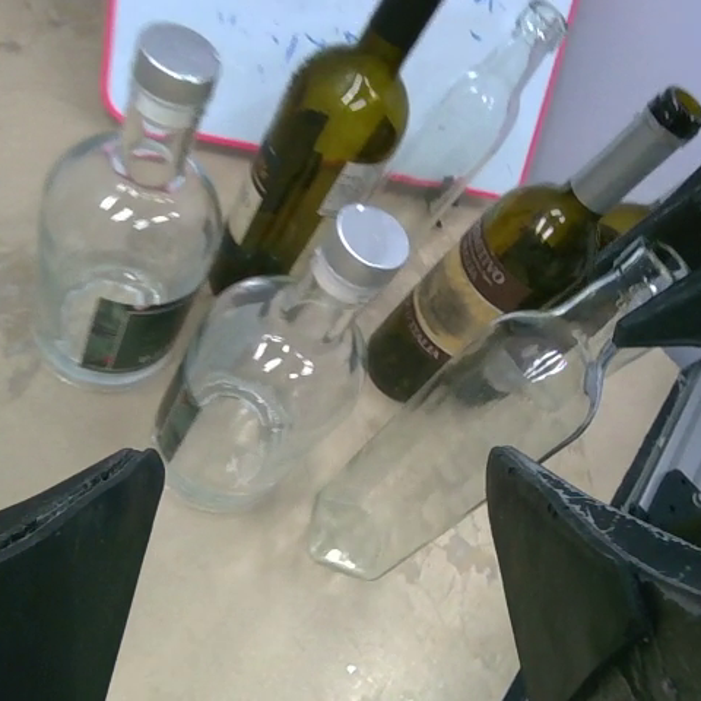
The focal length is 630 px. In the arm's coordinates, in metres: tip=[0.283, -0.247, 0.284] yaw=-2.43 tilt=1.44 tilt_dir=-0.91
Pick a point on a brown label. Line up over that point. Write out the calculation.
Brown label: pixel (500, 288)
Going straight down, the gripper lands at: (136, 647)
Gap right in the image ≈ 0.157 m
Gap up in the image ≈ 0.193 m
Image right, in the arm's axes = (cos(yaw), sin(yaw)) = (cos(-2.43), sin(-2.43)) = (-0.757, -0.653)
Image up, in the arm's axes = (-sin(yaw), cos(yaw)) = (0.653, -0.757)
Move = gap right * image right + gap up * image up = 0.157 * (-0.757, -0.653) + 0.193 * (0.653, -0.757) = (0.007, -0.249) m
Target = tip + move = (0.283, -0.247) + (0.007, -0.249) = (0.290, -0.496) m
Length of the move = sqrt(0.007^2 + (-0.249)^2) = 0.249 m
Lined up already (within 0.02 m)? 0.249 >= 0.02, so no
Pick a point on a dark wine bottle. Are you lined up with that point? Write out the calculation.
Dark wine bottle: pixel (341, 117)
Going straight down, the gripper lands at: (136, 647)
Gap right in the image ≈ 0.031 m
Gap up in the image ≈ 0.238 m
Image right, in the arm's axes = (cos(yaw), sin(yaw)) = (cos(-2.43), sin(-2.43)) = (-0.757, -0.653)
Image up, in the arm's axes = (-sin(yaw), cos(yaw)) = (0.653, -0.757)
Move = gap right * image right + gap up * image up = 0.031 * (-0.757, -0.653) + 0.238 * (0.653, -0.757) = (0.132, -0.200) m
Target = tip + move = (0.283, -0.247) + (0.132, -0.200) = (0.415, -0.447) m
Length of the move = sqrt(0.132^2 + (-0.200)^2) = 0.240 m
Lined up (within 0.02 m)? 0.240 >= 0.02, so no
